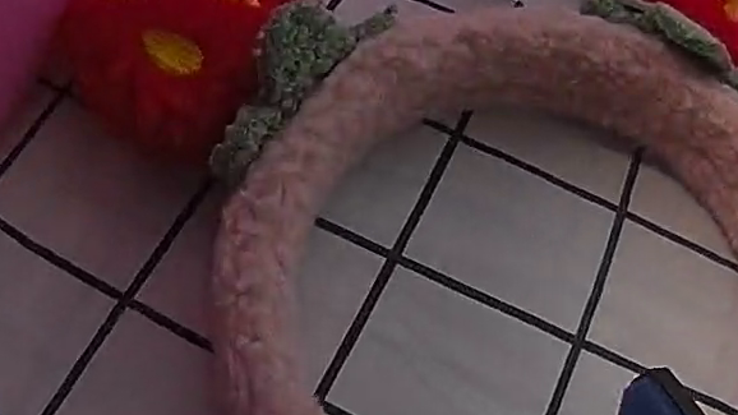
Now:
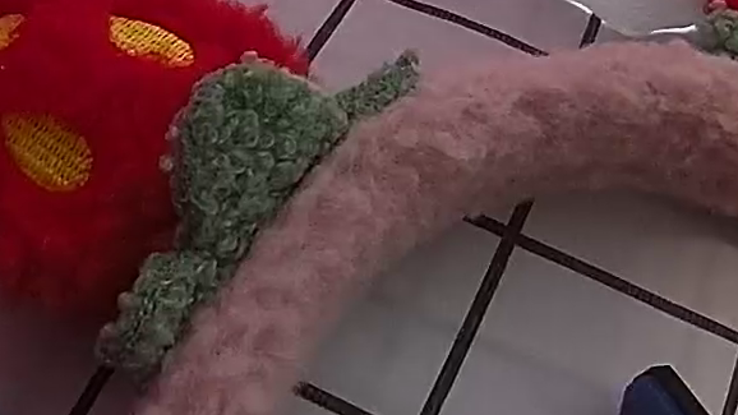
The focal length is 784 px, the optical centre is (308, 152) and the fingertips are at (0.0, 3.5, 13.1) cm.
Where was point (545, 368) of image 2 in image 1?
[479, 214]
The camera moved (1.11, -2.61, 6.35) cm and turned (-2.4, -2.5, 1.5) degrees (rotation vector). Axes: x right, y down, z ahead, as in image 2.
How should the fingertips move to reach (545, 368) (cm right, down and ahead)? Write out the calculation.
Match in image 1: (479, 214)
Lens distortion: noticeable, but triangulation still works here
With the camera's turn undone = (479, 214) rotated by (2.4, 2.5, -1.5) degrees = (516, 177)
Parallax in y = 177 - 368 = -191 px
Pixels from centre = 177 - 152 = 25 px
Depth = (focal length * move down - pixels from centre * move ahead) / parallax = (784 * (-2.61) - 25 * 6.35) / (-191) = (-2046.24 - 158.75) / (-191) = -2204.99 / (-191) = 11.5 cm
Right of the camera: about 3.7 cm
Down from the camera: about 3.4 cm
From the fingertips = (right, down, depth) - fingertips = (3.7, 3.4, 11.5) - (0.0, 3.5, 13.1) = (3.7, -0.1, -1.6) cm
Between the fingers? maybe
